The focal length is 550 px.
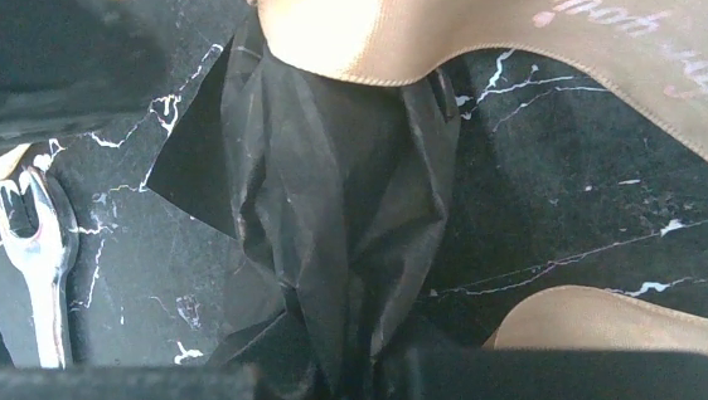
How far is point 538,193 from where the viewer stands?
4.97 inches

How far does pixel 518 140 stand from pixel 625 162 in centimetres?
2.3

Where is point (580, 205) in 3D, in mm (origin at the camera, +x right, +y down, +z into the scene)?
(51, 1, 122)

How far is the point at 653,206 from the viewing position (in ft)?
0.376

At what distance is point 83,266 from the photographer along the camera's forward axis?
22.7cm

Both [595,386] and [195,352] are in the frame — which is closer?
[595,386]

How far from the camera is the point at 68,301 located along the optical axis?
0.238m

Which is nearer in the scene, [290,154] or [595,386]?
[595,386]

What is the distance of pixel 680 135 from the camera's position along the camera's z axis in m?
0.109

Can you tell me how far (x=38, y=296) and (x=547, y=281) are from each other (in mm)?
215

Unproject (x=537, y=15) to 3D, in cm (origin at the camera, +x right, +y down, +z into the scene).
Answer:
(3.5, -3.5, 10.4)

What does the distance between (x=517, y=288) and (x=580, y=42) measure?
0.194 ft

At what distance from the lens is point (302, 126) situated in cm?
8.5

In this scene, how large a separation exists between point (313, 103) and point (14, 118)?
4.3 cm

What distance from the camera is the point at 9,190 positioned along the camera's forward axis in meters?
0.241

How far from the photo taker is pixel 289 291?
82 millimetres

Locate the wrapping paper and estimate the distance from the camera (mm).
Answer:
[331,183], 83 mm

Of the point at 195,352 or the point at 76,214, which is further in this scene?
the point at 76,214
